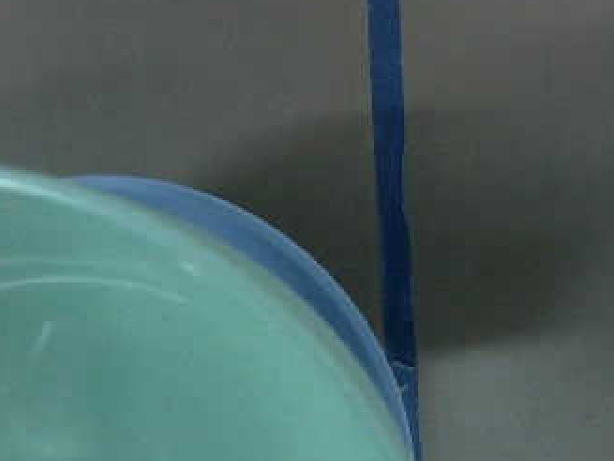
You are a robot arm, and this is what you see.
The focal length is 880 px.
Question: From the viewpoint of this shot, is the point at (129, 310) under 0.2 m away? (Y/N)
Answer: Y

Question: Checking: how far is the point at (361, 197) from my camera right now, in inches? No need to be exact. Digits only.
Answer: 11

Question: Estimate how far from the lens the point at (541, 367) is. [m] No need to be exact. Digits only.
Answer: 0.27

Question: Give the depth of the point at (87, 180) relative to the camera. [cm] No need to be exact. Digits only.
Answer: 29

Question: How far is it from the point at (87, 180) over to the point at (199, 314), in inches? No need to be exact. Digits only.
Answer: 5

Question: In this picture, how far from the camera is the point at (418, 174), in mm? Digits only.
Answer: 274

